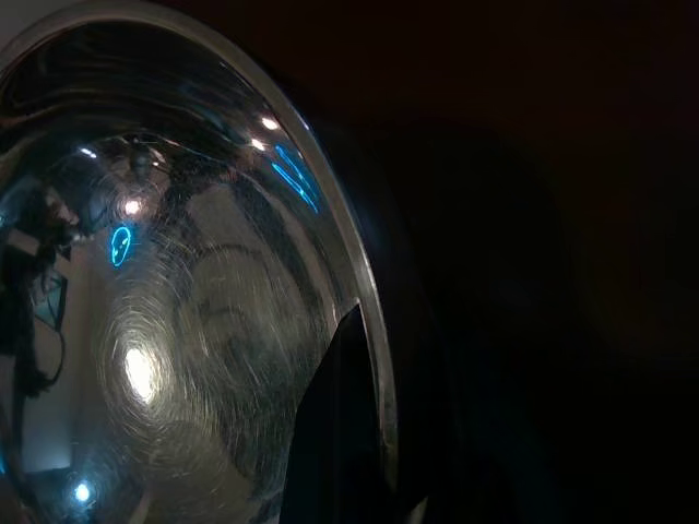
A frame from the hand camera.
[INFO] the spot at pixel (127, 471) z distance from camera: 13.9 cm.
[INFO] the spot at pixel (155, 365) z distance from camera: 13.3 cm.
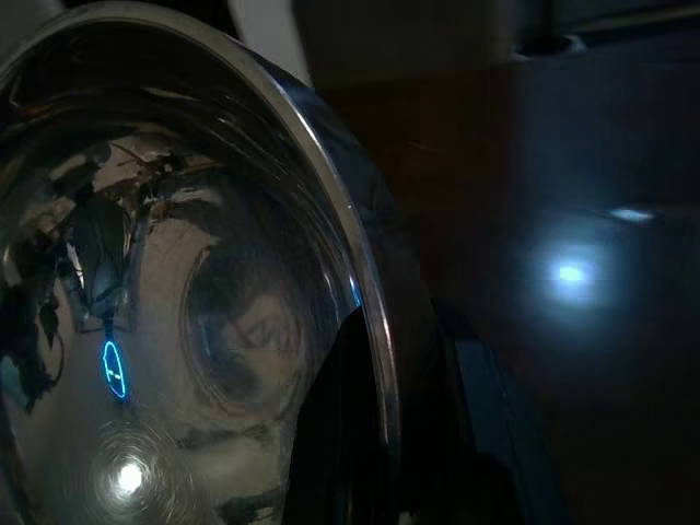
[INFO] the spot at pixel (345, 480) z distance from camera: 6.1 cm.
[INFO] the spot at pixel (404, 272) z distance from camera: 7.5 cm.
